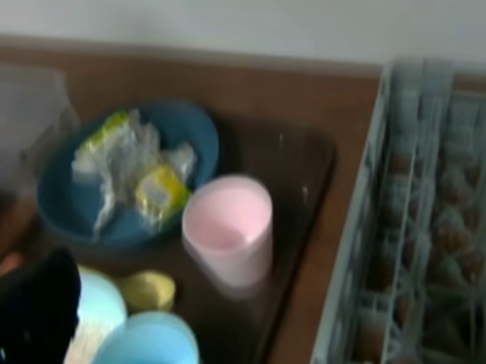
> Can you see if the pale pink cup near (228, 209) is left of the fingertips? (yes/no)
yes
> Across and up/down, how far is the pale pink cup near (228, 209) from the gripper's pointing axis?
left by 5.5 centimetres; down by 17.5 centimetres
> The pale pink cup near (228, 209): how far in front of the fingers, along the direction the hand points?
around 26.6 centimetres
